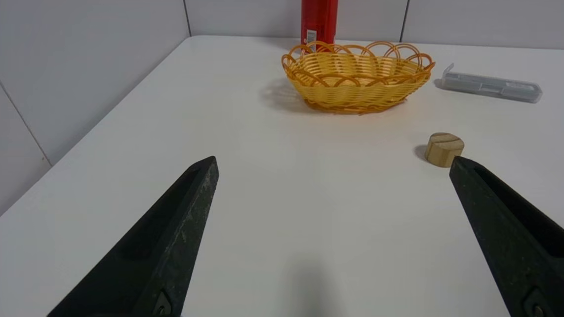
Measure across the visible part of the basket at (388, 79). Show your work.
Actual size: about 16.3 cm
Edge pixels: (287, 77), (429, 78)
Apparent size = sqrt((429 - 287)^2 + (78 - 77)^2) = 142 px
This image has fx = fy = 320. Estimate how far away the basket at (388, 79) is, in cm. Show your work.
Distance = focal length * actual size / apparent size = 320 * 16.3 / 142 = 36.7 cm
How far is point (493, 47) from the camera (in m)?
0.594
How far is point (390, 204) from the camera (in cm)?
26.5
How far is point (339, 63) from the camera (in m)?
0.416
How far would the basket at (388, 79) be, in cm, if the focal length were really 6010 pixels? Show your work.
Distance = focal length * actual size / apparent size = 6010 * 16.3 / 142 = 689.9 cm
